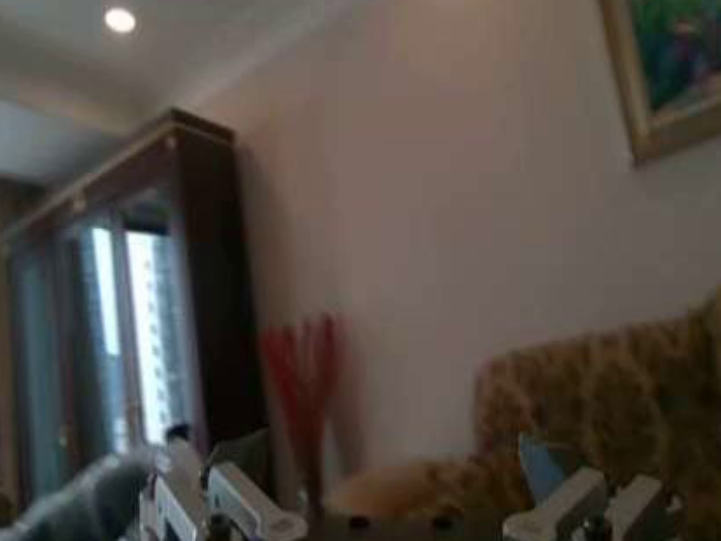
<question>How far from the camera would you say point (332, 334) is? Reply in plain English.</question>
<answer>In this image, the depth of point (332, 334) is roughly 253.8 cm.</answer>
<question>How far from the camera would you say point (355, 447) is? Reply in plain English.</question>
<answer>In this image, the depth of point (355, 447) is roughly 247.6 cm.</answer>
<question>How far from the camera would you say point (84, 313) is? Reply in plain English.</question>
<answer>In this image, the depth of point (84, 313) is roughly 296.4 cm.</answer>
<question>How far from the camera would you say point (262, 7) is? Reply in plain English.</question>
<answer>In this image, the depth of point (262, 7) is roughly 281.3 cm.</answer>
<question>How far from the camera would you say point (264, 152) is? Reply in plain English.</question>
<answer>In this image, the depth of point (264, 152) is roughly 286.8 cm.</answer>
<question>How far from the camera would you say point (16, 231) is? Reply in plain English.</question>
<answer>In this image, the depth of point (16, 231) is roughly 322.3 cm.</answer>
